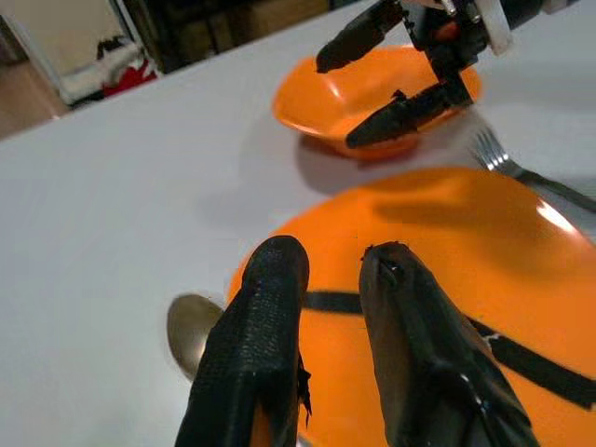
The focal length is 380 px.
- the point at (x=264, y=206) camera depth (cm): 33.6
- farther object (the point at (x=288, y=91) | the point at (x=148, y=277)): point at (x=288, y=91)
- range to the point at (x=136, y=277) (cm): 29.4
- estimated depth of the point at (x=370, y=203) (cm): 30.3
